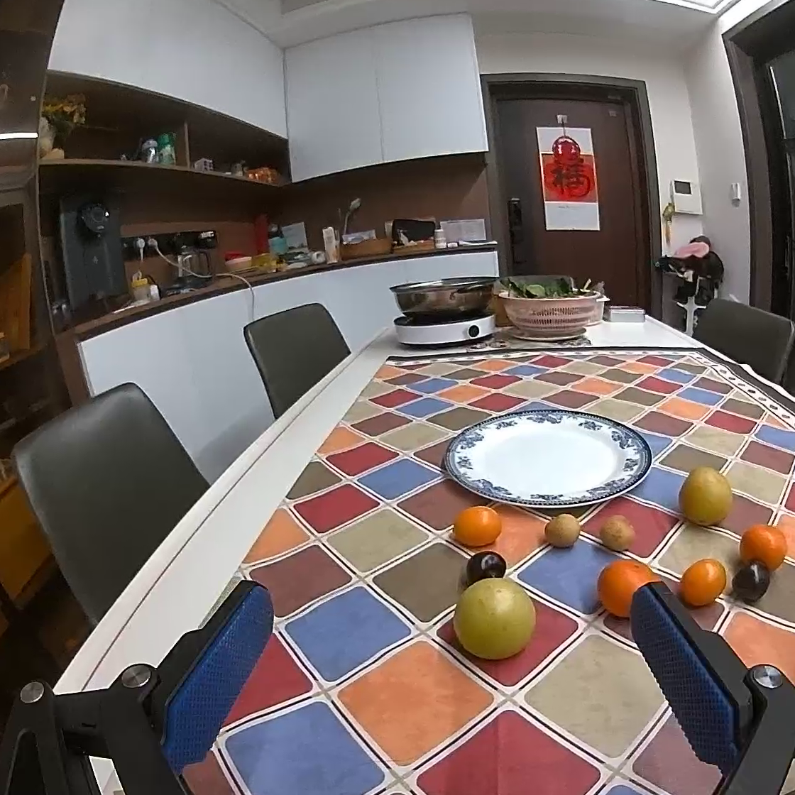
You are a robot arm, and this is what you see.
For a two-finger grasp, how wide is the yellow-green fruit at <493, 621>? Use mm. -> 47 millimeters
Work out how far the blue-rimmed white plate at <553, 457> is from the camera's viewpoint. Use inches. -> 18.3 inches
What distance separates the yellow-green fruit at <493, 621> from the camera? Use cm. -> 23.3 centimeters
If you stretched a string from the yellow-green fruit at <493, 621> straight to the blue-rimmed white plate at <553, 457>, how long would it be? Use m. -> 0.265 meters
